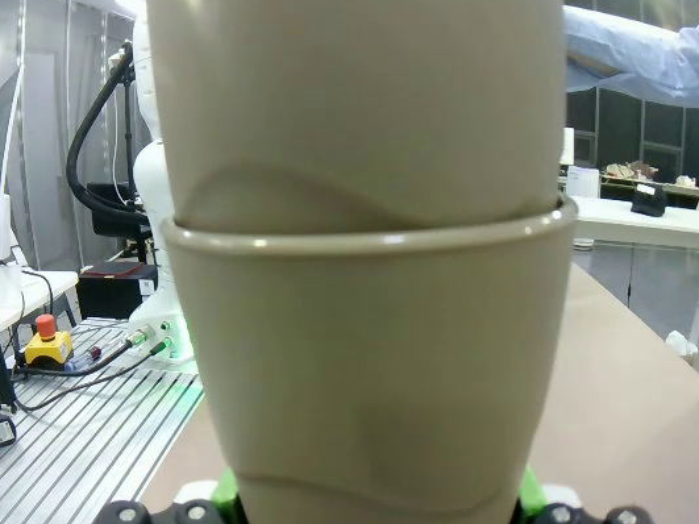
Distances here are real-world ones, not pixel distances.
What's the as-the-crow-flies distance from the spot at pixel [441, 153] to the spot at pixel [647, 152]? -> approx. 681.3 centimeters
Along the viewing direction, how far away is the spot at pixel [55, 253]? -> approx. 340.7 centimeters
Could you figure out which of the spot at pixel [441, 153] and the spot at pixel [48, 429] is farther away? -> the spot at pixel [48, 429]
